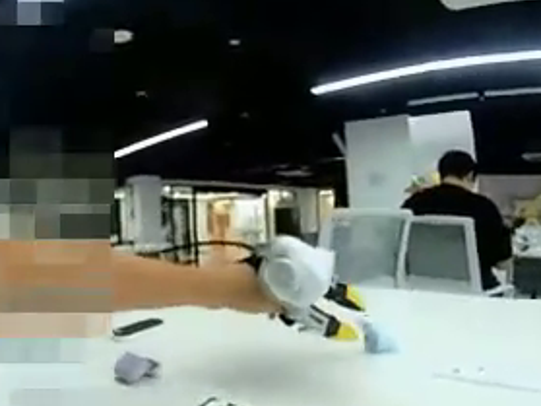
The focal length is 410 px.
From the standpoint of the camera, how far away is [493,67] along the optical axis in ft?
12.841

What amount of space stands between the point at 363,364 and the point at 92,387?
358mm

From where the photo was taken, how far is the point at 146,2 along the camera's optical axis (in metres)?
2.749

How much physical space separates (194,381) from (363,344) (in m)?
0.277

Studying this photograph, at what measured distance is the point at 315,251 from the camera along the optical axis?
1.537 ft

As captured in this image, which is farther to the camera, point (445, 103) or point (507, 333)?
point (445, 103)

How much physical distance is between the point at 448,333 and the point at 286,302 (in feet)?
1.178

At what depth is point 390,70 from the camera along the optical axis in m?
3.996

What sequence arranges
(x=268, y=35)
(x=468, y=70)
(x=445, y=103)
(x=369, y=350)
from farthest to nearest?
(x=445, y=103)
(x=468, y=70)
(x=268, y=35)
(x=369, y=350)

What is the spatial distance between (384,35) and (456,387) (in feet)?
11.465

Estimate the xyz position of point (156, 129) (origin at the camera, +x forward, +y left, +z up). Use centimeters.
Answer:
(514.0, 145.5, 99.1)

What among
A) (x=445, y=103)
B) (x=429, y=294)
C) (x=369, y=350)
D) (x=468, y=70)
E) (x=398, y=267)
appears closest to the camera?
(x=369, y=350)

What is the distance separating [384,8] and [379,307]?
2788 millimetres

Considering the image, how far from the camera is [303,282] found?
0.444m

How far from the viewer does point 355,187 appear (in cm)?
586.5

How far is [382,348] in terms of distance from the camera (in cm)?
56.2

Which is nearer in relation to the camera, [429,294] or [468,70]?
[429,294]

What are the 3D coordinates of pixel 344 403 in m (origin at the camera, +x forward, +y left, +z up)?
(0.390, -0.082, -0.206)

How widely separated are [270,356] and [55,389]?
1.003 feet

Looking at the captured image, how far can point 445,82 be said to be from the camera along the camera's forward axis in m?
4.507

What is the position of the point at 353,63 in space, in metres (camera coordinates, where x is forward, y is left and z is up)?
(3.946, -0.858, 1.434)

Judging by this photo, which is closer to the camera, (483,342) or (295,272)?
(295,272)

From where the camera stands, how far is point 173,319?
2.728ft
